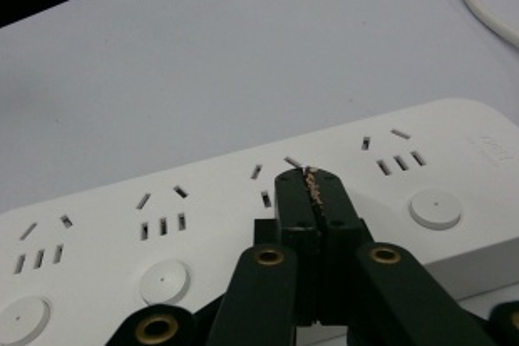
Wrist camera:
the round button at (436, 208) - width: 14 millimeters
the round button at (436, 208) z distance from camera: 108 millimeters
